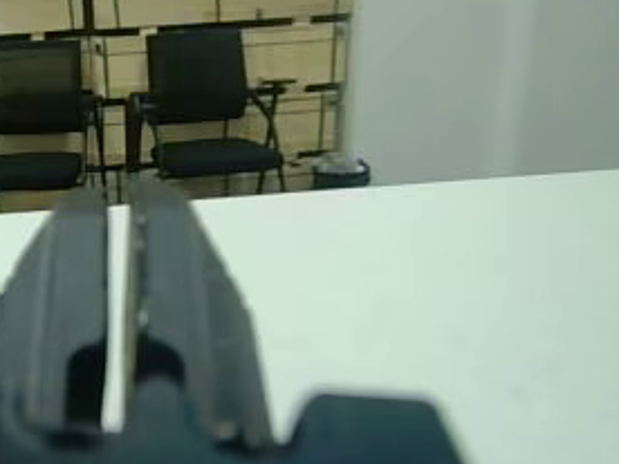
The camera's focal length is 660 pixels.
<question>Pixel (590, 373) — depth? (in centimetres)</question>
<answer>39.4 centimetres</answer>
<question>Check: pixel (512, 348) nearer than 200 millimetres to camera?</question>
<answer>No</answer>
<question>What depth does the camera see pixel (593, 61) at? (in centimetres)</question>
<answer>275.8 centimetres</answer>
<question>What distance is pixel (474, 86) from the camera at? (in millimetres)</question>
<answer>2910 millimetres</answer>
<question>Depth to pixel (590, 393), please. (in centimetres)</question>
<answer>37.4 centimetres</answer>
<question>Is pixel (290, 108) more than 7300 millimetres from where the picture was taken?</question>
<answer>No</answer>
